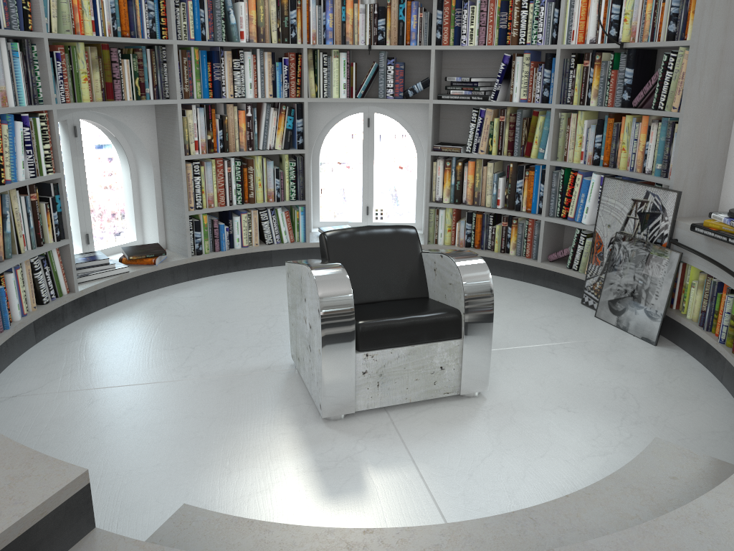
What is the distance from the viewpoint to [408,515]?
2.21 metres

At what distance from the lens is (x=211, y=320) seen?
12.8 ft

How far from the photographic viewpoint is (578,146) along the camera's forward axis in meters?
4.25

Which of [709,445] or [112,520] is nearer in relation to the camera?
[112,520]

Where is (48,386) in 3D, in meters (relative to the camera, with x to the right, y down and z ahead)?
(-1.54, 0.63, 3.08)

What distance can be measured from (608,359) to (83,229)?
23.0 feet

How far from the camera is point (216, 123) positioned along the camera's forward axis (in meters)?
4.55

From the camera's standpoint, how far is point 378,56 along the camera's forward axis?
4.96 meters

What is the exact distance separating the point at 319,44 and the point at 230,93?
74cm

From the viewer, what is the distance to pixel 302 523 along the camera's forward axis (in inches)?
85.5

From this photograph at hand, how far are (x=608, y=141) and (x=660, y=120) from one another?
1.23 feet

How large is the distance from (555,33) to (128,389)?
340 centimetres

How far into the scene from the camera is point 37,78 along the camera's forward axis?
3.50 metres

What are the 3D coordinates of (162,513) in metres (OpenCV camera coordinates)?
(-0.71, 0.89, 2.21)

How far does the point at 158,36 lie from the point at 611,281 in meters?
3.30

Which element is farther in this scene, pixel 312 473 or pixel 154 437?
pixel 154 437

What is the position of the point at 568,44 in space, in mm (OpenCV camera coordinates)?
(1302, -1369, 4114)

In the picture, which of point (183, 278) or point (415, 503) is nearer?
point (415, 503)

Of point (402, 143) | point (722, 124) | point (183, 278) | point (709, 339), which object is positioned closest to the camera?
point (709, 339)

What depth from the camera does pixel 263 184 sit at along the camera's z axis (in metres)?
4.82

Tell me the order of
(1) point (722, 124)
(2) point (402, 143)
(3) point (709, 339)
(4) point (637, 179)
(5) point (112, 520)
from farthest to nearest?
1. (2) point (402, 143)
2. (4) point (637, 179)
3. (1) point (722, 124)
4. (3) point (709, 339)
5. (5) point (112, 520)

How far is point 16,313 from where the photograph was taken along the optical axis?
340 cm

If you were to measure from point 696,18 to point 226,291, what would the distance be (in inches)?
129
